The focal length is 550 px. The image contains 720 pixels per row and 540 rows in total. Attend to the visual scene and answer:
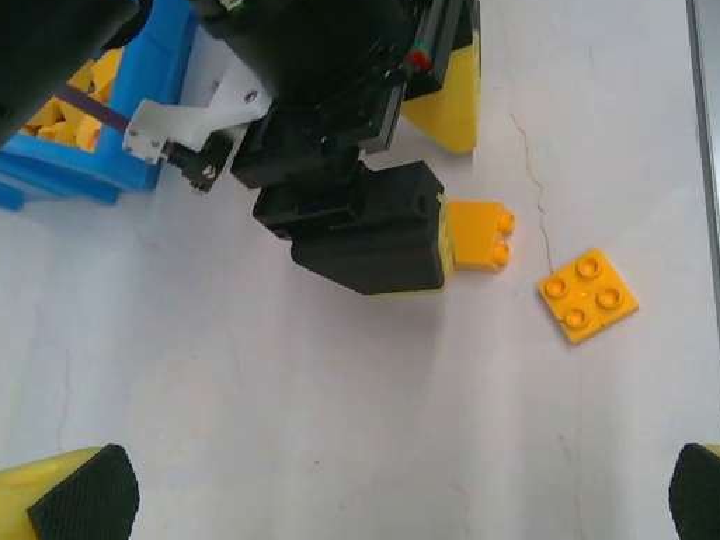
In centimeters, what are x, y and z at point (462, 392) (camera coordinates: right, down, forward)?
(4.9, 5.8, 25.9)

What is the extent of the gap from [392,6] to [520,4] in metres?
0.165

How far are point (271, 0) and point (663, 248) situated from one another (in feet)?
0.609

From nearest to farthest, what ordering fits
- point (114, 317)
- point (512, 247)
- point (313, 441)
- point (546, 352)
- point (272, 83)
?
point (272, 83) → point (546, 352) → point (512, 247) → point (313, 441) → point (114, 317)

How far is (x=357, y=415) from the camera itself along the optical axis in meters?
0.285

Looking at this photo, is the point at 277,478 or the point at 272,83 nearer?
the point at 272,83

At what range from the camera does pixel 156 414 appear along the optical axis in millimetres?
359

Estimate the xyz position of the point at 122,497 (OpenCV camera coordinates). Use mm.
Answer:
(-39, 38, 94)

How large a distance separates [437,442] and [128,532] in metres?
0.184

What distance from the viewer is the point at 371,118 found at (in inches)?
6.44

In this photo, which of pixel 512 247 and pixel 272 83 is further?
pixel 512 247

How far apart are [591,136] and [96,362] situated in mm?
357

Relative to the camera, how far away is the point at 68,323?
43.3 centimetres

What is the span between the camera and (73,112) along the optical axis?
18.20 inches

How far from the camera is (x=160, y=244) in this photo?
402 millimetres

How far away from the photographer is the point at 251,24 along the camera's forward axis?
0.160 meters

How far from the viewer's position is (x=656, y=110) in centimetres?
24.8

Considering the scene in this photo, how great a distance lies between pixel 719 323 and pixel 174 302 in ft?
1.036

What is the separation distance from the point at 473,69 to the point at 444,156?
68 mm

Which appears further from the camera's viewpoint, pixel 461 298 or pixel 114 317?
pixel 114 317

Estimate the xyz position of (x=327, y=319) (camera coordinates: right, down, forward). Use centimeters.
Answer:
(-1.8, 2.7, 31.1)

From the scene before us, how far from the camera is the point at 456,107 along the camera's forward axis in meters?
0.256

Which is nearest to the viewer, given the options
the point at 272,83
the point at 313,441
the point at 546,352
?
the point at 272,83
